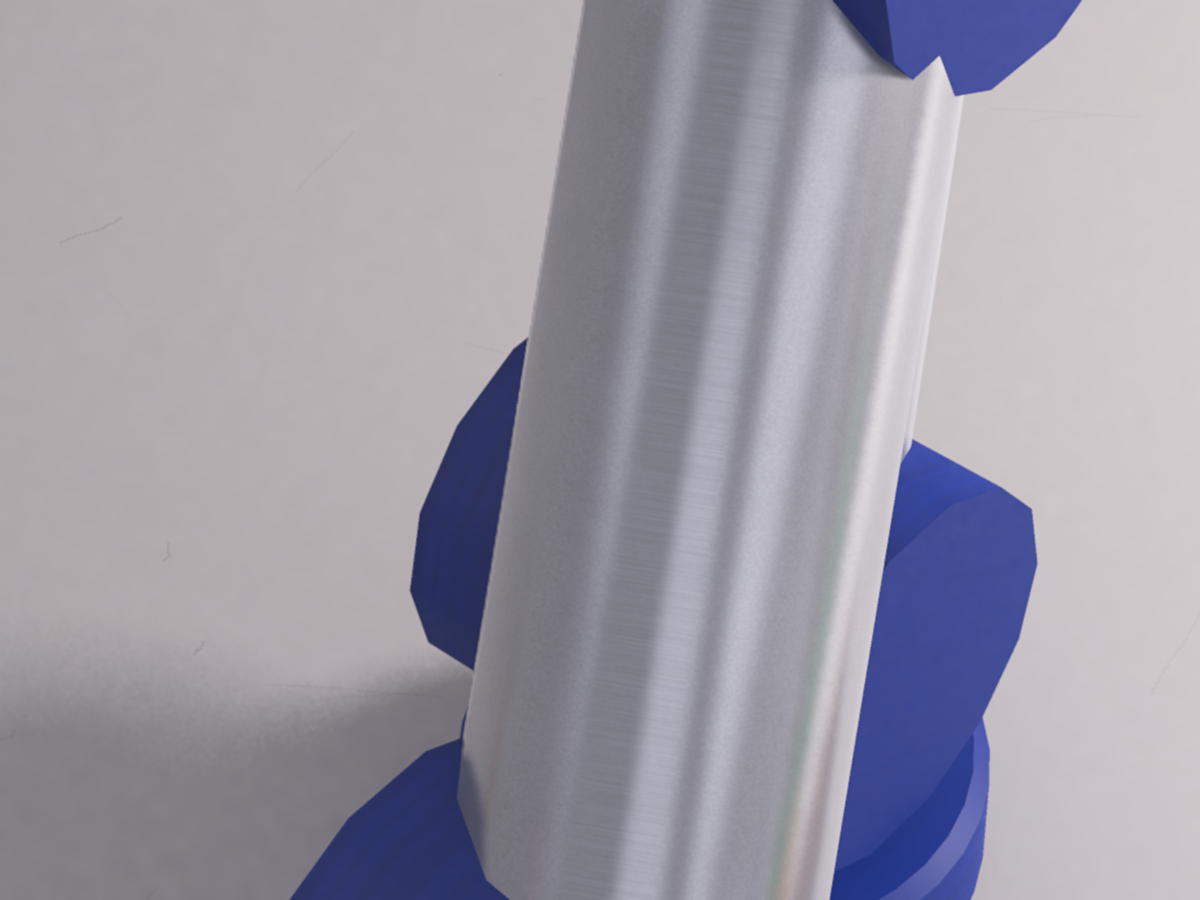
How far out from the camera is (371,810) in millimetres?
680

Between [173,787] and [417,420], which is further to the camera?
[417,420]

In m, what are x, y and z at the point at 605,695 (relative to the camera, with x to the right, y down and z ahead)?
(0.001, 0.045, 0.658)

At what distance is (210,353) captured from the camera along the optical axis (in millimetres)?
1014

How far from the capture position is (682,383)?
0.66 meters

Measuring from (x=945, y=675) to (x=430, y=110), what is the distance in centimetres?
34.5

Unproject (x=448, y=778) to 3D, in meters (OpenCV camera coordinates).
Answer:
(-0.029, 0.063, 0.686)

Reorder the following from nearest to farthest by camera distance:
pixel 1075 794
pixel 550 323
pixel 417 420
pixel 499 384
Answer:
1. pixel 550 323
2. pixel 499 384
3. pixel 1075 794
4. pixel 417 420

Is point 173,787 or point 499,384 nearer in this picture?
point 499,384

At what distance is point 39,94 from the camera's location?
1.10m

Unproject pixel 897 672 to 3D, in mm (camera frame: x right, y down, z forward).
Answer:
(65, 49, 787)

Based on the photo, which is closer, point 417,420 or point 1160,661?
point 1160,661

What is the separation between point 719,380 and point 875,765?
0.565 feet

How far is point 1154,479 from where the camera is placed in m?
0.97

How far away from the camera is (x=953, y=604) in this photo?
79.5 cm

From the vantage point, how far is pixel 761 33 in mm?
656

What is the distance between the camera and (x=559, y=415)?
0.67m

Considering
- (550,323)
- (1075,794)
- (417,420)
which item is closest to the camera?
(550,323)

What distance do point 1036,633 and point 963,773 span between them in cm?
8.9

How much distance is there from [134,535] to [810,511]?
13.51 inches

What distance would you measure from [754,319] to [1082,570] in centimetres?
31.3

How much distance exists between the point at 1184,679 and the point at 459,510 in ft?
0.72

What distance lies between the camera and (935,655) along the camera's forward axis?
800 millimetres
